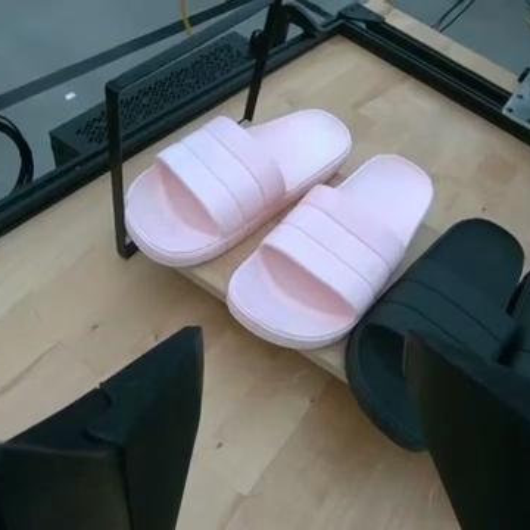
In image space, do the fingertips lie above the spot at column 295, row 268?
no
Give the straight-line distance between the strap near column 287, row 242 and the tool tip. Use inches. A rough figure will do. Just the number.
11
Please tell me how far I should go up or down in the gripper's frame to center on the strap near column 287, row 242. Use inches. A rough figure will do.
down by 2
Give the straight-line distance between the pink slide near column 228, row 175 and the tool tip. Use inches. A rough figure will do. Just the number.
11
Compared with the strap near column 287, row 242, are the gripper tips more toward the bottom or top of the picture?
bottom
